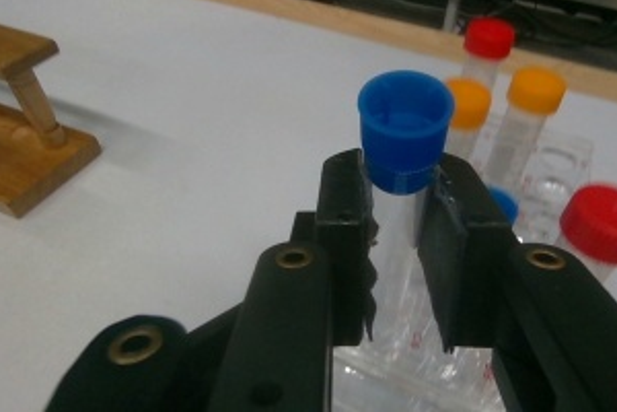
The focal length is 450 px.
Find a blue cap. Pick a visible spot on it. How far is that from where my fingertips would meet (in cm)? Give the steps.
Where the fingertips would meet: at (383, 198), depth: about 11.2 cm
Blue cap: at (406, 99), depth: about 7.1 cm
Forward = object depth - fingertip depth = 7.1 - 11.2 = -4.1 cm
Right of the fingertips: about 0.0 cm
Down from the fingertips: about -1.9 cm
Distance = sqrt(forward^2 + right^2 + down^2) = sqrt((-4.1)^2 + 0.0^2 + (-1.9)^2) = 4.5 cm
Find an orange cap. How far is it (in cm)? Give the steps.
Location: (539, 87)
Edge pixels: (513, 81), (559, 99)
Apparent size = sqrt((559 - 513)^2 + (99 - 81)^2) = 49 px
True size: about 1.8 cm
Depth = focal length * true size / apparent size = 450 * 1.8 / 49 = 16.5 cm
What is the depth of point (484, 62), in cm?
19.8
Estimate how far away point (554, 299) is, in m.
0.060
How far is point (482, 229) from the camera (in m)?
0.072
